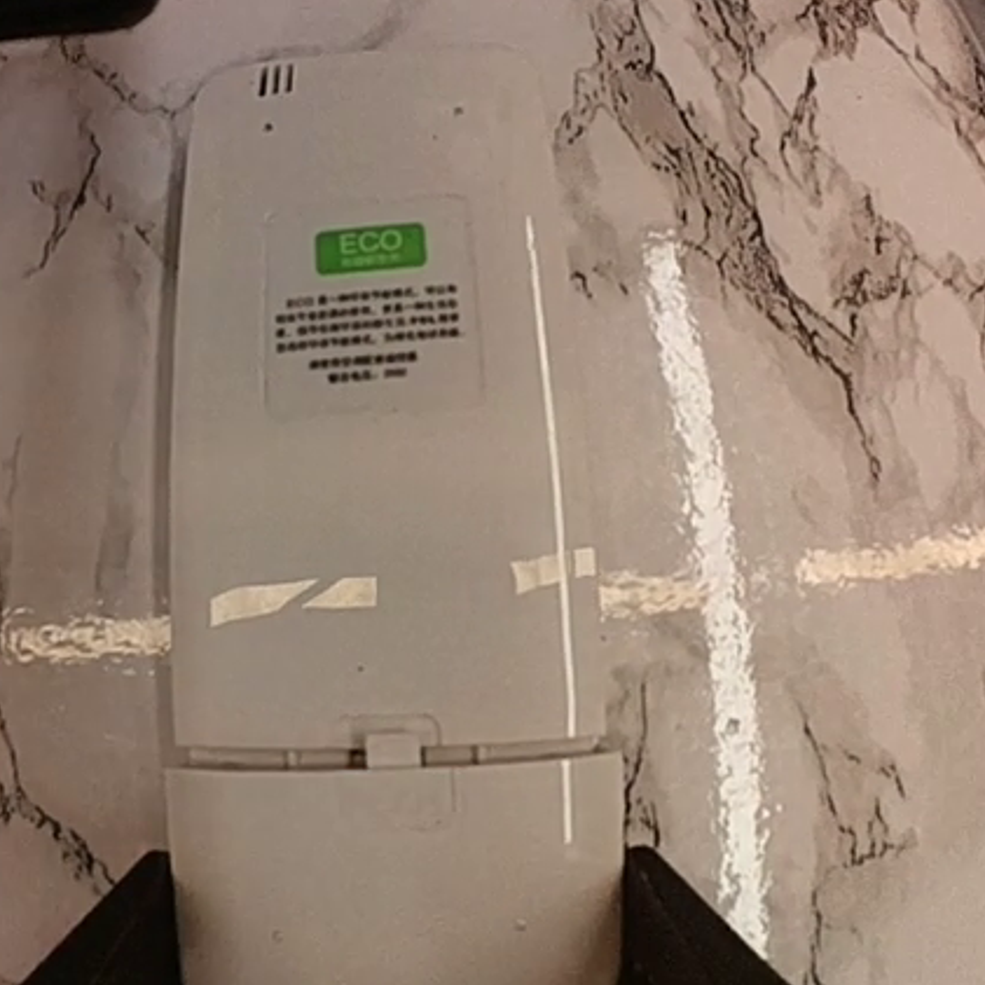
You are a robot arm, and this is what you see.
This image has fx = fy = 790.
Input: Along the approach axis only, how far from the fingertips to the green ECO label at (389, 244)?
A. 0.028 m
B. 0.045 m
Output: B
